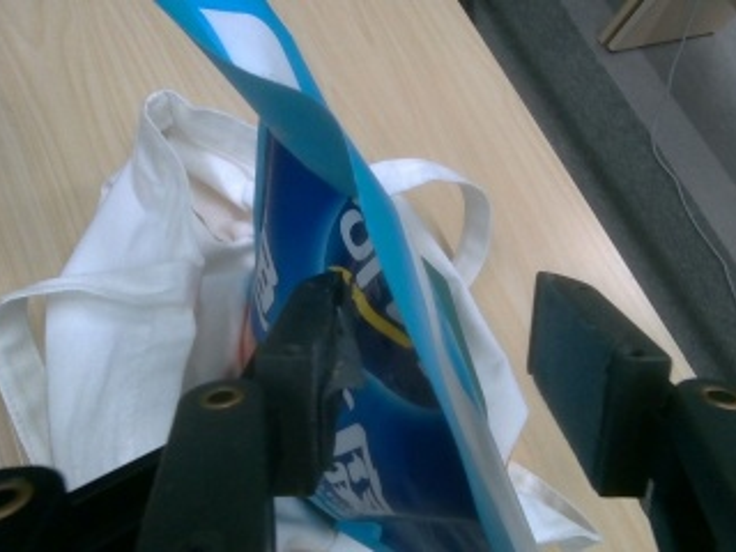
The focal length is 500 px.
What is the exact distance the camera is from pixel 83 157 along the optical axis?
1.109 ft

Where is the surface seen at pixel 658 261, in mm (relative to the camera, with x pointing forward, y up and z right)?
(1111, 34, 668)

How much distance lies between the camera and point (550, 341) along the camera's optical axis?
3.62 inches

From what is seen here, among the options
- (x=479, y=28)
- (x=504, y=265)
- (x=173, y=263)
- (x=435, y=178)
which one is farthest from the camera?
(x=479, y=28)

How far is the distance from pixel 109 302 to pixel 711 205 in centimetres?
139.0

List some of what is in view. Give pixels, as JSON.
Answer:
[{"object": "thin white cord", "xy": [704, 238]}]

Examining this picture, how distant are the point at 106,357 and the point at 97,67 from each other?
23.5 cm

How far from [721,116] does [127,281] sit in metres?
1.611

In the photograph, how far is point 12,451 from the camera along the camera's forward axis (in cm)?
26.8

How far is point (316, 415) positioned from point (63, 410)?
212mm

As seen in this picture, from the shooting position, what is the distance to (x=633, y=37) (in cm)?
128.0

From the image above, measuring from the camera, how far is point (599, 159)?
46.33 inches

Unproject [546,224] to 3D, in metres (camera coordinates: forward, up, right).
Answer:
(0.397, 0.042, 0.144)

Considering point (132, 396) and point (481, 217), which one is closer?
point (132, 396)

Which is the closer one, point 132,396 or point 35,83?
point 132,396

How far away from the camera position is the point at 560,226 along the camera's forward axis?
399 millimetres

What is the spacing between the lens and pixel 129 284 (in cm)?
24.7

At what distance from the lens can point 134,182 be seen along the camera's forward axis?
0.964 ft
